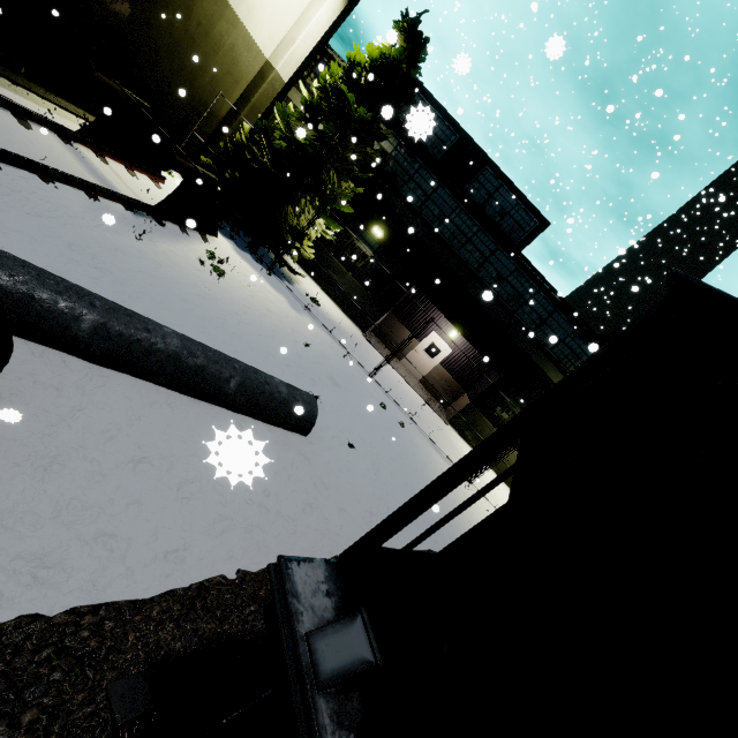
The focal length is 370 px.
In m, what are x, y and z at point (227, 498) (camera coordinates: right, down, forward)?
(-1.74, 1.60, 4.55)

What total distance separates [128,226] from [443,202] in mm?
13325

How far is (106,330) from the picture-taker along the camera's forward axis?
14.6 feet

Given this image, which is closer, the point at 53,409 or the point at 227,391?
the point at 53,409

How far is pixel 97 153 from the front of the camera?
8688mm

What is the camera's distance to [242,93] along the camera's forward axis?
13.9 metres

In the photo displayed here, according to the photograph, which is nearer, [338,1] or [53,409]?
[53,409]

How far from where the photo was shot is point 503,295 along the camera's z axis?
17156mm

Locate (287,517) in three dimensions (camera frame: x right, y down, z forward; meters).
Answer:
(-1.13, 2.06, 5.12)

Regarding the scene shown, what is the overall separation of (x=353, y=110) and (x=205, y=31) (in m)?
4.81

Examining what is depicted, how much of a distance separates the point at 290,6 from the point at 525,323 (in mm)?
15017

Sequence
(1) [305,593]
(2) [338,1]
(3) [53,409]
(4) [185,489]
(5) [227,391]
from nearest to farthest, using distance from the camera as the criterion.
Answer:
(1) [305,593] < (3) [53,409] < (4) [185,489] < (5) [227,391] < (2) [338,1]

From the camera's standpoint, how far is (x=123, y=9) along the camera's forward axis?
30.2ft

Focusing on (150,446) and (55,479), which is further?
(150,446)

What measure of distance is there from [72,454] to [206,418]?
6.14 feet

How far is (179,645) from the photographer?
300 cm

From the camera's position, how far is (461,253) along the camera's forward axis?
17109 millimetres

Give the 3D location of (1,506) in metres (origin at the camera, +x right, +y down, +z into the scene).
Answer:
(-2.81, 1.06, 2.83)

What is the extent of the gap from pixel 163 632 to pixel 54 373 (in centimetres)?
288

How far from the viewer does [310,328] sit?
18.7ft

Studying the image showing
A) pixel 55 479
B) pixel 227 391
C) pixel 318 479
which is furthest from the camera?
pixel 318 479

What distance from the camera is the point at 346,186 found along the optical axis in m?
14.3

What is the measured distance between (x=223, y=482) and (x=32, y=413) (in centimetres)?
205
